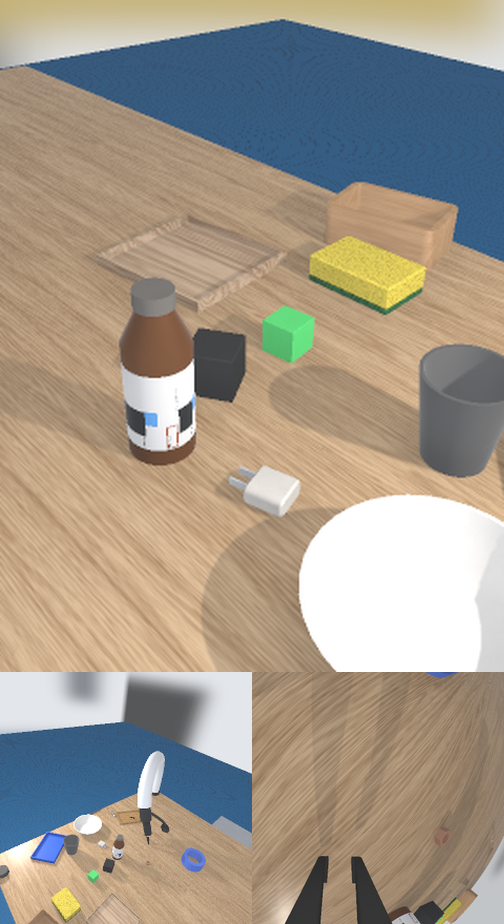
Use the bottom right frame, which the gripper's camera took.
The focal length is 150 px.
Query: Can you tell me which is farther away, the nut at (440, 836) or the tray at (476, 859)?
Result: The tray
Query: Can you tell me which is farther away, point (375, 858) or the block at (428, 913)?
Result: The block at (428, 913)
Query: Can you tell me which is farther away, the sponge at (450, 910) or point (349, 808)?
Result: The sponge at (450, 910)
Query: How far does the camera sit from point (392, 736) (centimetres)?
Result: 10.4 centimetres
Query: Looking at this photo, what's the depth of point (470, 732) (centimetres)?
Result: 16.1 centimetres
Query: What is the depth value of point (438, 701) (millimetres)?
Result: 122 millimetres
